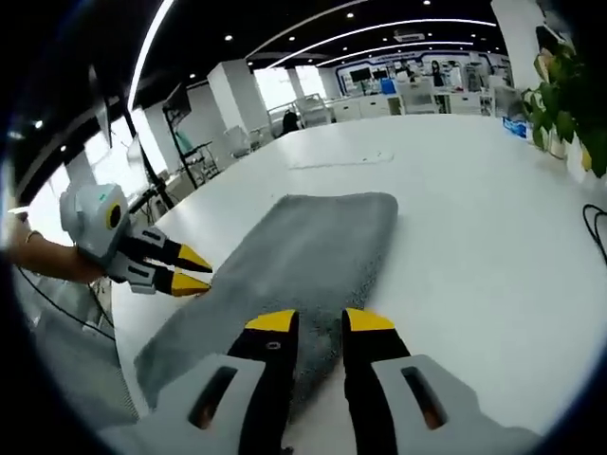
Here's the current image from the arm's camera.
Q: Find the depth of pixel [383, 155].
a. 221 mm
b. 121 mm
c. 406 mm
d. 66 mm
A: c.
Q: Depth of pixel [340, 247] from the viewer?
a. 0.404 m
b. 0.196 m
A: b.
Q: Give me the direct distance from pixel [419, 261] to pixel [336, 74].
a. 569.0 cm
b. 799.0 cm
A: b.
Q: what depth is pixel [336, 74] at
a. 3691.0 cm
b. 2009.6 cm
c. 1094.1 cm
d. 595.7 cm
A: d.
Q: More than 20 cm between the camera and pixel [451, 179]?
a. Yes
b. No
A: a.
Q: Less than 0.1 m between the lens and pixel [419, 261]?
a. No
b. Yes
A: a.
